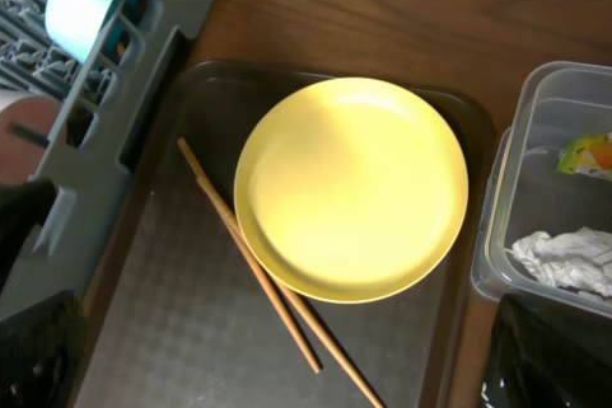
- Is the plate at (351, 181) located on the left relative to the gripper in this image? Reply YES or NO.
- NO
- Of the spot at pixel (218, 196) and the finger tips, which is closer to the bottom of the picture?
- the finger tips
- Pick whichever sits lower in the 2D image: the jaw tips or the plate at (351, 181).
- the jaw tips
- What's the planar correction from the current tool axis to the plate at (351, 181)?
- right by 6 cm, down by 8 cm
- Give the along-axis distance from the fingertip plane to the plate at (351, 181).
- 24 cm
